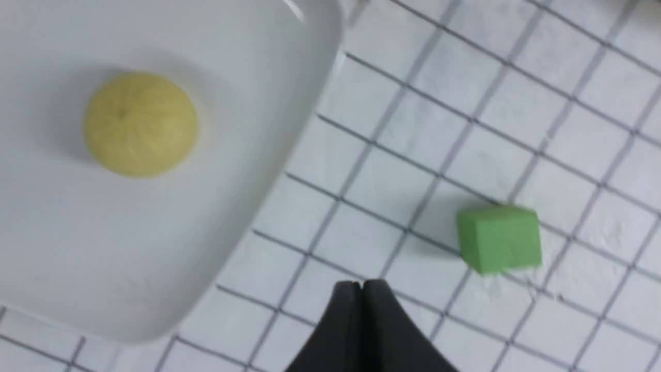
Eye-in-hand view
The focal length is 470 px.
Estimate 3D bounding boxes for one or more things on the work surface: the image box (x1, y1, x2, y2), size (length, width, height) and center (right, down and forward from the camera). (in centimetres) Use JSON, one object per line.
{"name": "green cube", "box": [457, 206, 542, 274], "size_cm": [3.7, 3.3, 3.6], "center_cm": [9.5, 2.8, 27.2]}

